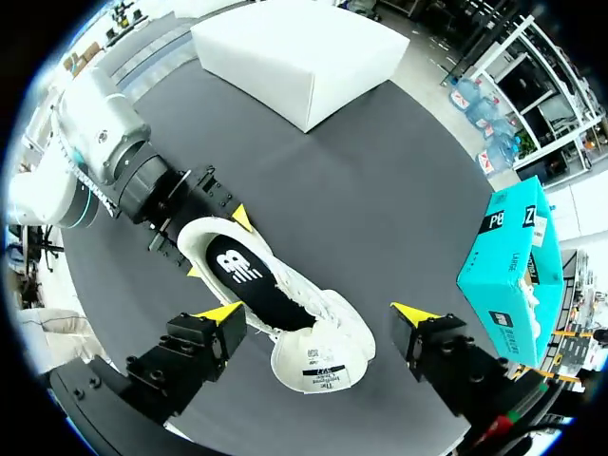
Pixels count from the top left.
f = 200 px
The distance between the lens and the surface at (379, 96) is 0.356 metres.
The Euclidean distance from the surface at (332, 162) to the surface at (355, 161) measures 0.042 metres.
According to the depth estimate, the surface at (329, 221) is 0.299 metres from the camera.
